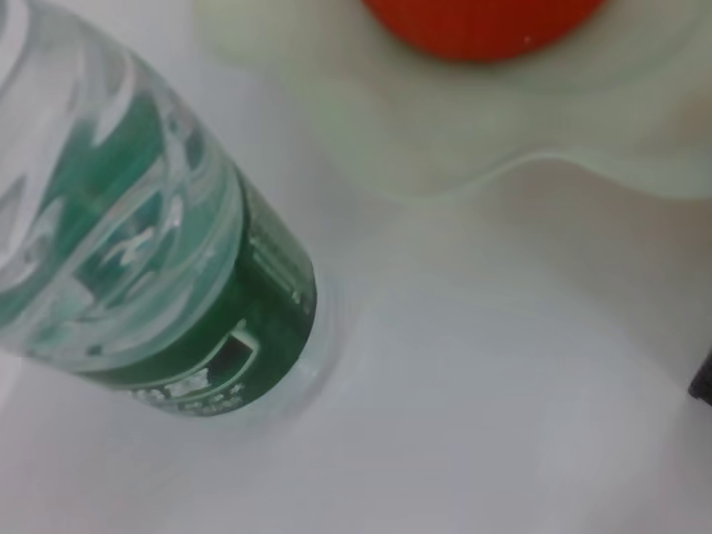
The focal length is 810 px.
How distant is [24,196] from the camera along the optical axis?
0.122 m

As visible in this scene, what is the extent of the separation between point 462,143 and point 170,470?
12.9cm

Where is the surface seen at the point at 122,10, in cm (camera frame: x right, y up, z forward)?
(-8.6, 9.4, 30.0)

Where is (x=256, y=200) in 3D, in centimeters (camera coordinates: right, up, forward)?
(-2.2, 1.5, 17.8)

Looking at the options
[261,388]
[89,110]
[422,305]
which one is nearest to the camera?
[89,110]

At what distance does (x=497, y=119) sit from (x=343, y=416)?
0.101m

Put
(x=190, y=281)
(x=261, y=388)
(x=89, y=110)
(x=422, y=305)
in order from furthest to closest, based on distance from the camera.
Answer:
(x=422, y=305)
(x=261, y=388)
(x=190, y=281)
(x=89, y=110)

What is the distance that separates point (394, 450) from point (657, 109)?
0.125 m

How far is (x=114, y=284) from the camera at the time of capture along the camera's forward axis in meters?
0.138

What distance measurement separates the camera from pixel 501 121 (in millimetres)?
247

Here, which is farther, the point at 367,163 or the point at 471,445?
the point at 367,163

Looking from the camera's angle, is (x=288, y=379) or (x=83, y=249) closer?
(x=83, y=249)

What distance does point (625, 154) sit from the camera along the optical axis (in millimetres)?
235

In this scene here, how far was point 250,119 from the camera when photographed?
0.886 feet

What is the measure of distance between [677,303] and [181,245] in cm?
13.9

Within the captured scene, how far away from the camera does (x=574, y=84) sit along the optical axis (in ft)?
0.806

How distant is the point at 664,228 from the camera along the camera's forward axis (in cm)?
22.5

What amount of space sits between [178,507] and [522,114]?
15.3cm

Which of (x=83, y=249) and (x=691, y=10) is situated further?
(x=691, y=10)

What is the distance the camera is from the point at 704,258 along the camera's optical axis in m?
0.220

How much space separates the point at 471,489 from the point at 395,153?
103 millimetres

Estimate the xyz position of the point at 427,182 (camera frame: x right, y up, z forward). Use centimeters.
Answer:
(2.2, 2.6, 24.7)

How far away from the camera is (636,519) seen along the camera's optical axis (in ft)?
0.665
